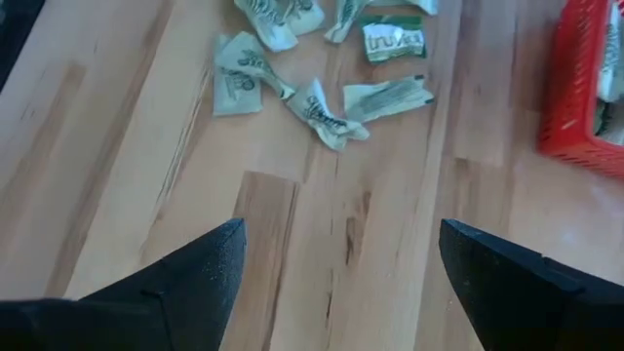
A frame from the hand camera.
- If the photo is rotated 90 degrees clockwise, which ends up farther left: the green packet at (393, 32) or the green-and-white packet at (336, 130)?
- the green-and-white packet
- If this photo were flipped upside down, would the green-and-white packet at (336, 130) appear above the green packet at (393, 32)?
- yes
